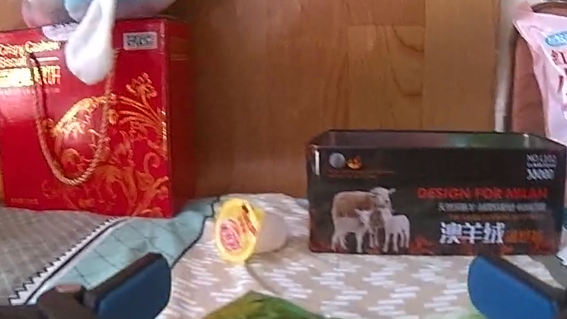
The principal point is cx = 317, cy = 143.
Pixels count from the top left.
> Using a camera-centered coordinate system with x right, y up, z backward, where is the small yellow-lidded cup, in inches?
(-2.3, -2.4, -13.2)
